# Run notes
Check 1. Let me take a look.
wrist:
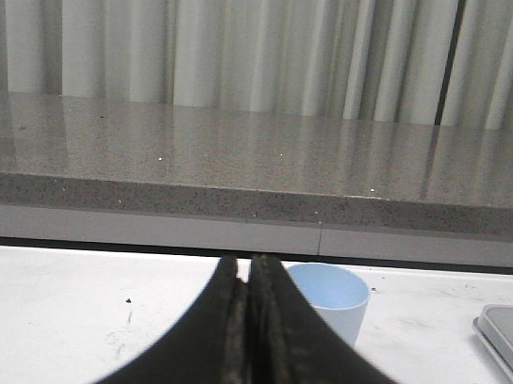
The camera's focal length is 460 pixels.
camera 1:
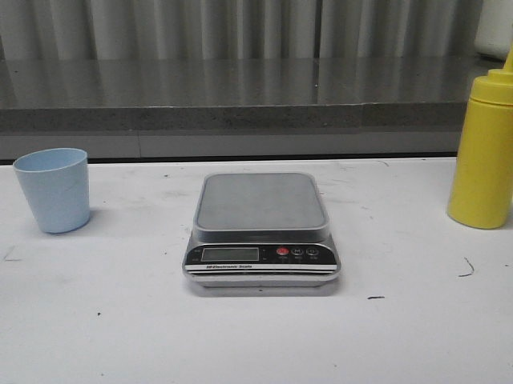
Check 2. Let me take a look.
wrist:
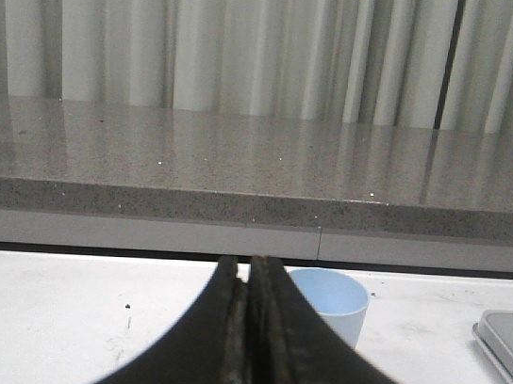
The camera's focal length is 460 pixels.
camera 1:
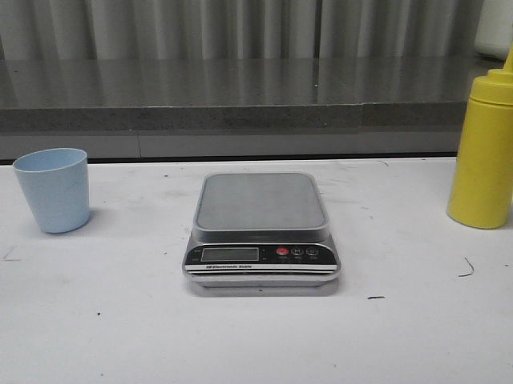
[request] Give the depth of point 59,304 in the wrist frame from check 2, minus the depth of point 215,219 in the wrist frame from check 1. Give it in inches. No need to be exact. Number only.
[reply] -4
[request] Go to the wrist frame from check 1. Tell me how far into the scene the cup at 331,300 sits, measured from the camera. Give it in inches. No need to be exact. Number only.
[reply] 17
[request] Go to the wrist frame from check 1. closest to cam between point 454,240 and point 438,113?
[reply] point 454,240
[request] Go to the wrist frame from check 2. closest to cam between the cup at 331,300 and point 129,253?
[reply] cup at 331,300
